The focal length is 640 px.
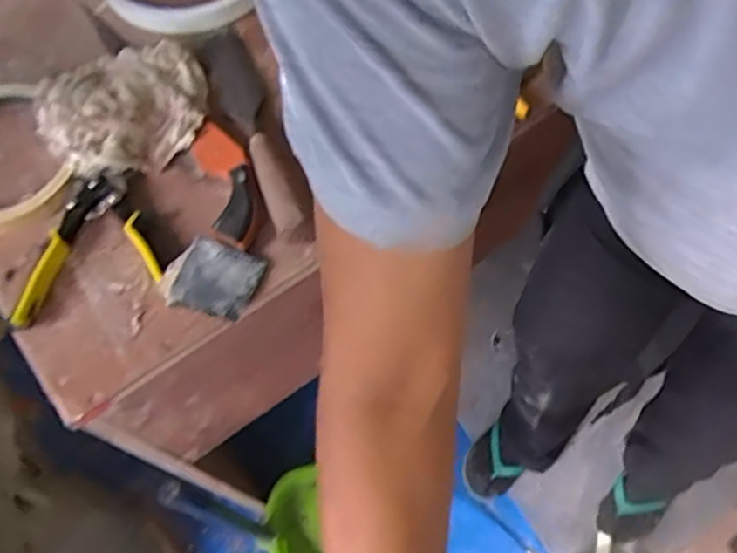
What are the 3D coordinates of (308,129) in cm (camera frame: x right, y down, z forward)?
(-2.4, -5.9, 27.5)

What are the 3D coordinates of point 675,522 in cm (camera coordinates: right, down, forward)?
(62.7, 50.3, 121.9)

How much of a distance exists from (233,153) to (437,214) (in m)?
0.480

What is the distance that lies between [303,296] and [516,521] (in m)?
0.804

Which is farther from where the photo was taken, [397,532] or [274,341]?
[274,341]

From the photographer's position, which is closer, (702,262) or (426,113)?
(426,113)

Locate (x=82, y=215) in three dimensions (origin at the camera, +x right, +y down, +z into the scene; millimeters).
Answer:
(-289, -59, 692)

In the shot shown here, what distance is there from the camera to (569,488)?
4.096 ft

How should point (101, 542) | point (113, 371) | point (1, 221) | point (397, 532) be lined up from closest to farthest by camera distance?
point (397, 532)
point (113, 371)
point (1, 221)
point (101, 542)

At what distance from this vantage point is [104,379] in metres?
0.624

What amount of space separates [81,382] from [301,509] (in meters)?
0.759

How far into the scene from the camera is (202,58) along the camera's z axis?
30.77 inches

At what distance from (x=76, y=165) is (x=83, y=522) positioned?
672 millimetres

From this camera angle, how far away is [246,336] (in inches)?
27.28

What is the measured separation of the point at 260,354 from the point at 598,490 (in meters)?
0.839

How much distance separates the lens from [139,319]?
2.133 feet

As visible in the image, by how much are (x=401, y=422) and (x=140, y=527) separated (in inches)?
43.61

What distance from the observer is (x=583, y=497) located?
1.235 meters

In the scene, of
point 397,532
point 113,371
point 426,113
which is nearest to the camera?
point 426,113

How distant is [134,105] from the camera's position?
2.381ft

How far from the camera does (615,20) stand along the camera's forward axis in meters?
0.213

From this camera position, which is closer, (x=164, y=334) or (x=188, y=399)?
(x=164, y=334)

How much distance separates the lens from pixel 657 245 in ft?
1.410
